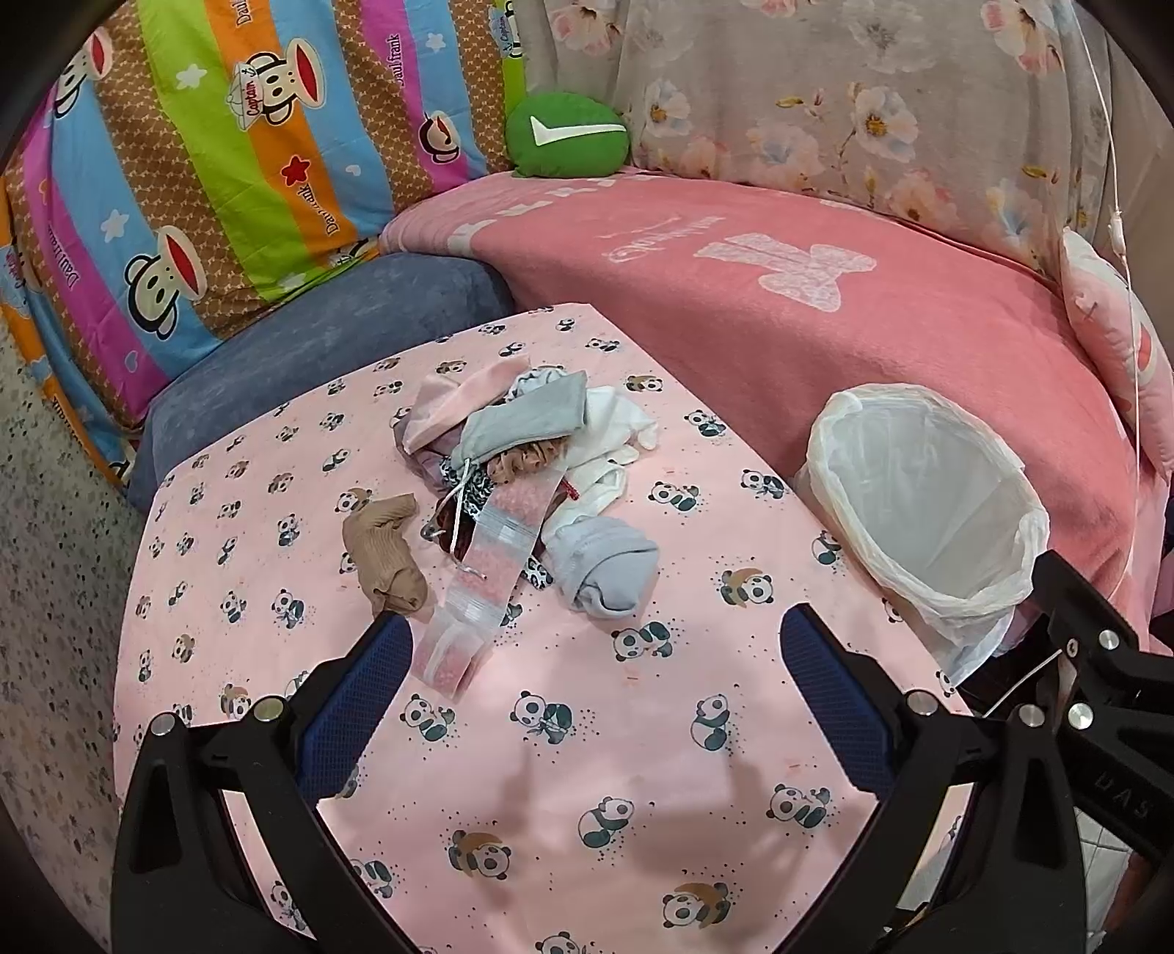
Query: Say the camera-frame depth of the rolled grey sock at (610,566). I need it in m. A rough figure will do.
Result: Around 0.25 m.
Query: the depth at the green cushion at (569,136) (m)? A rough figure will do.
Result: Around 0.98 m.
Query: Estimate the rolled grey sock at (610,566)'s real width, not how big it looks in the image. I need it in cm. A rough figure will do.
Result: Around 7 cm.
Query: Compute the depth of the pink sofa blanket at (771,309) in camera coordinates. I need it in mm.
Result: Around 456 mm.
